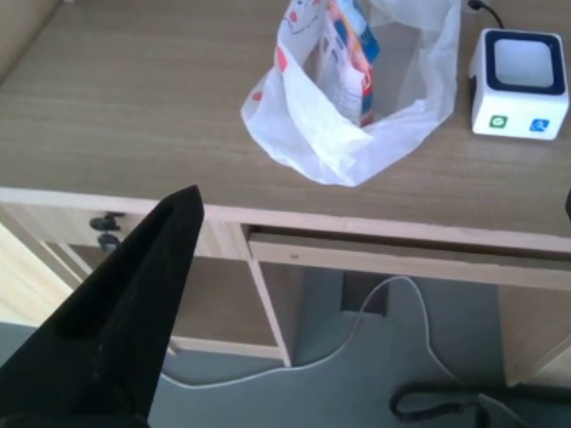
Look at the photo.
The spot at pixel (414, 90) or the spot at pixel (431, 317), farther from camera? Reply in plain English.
My answer is the spot at pixel (431, 317).
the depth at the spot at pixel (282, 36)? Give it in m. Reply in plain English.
It's 0.453m away.
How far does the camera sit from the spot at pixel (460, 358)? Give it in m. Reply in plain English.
1.045m.
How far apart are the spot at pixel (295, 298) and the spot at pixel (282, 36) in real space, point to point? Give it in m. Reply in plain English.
About 0.666m.
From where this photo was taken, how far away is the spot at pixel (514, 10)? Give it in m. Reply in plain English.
The depth is 0.639m.
